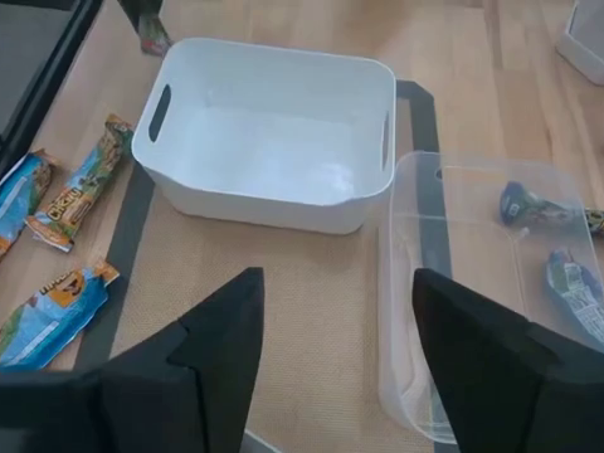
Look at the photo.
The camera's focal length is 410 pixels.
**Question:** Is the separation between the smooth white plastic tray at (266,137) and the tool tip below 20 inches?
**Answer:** Yes.

